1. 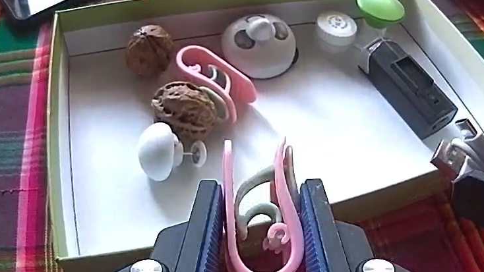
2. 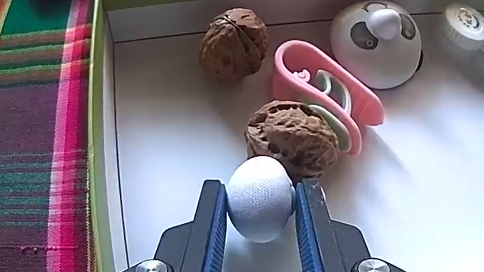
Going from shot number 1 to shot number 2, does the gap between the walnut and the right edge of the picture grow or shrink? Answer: shrink
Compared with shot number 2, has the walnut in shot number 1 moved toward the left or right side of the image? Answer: left
